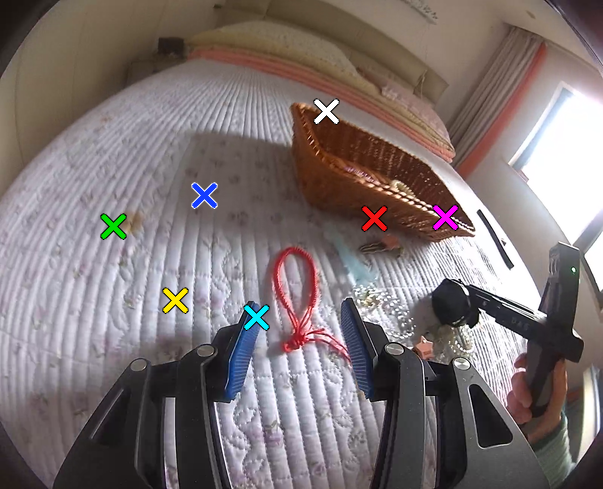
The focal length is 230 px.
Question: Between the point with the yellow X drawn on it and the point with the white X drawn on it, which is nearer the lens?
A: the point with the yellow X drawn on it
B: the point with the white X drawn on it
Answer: A

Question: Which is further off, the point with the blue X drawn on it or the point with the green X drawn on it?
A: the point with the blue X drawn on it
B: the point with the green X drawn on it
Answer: A

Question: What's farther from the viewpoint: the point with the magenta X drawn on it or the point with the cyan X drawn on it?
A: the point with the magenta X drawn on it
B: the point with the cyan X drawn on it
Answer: A

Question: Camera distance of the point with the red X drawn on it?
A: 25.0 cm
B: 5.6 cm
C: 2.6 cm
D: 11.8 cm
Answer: A

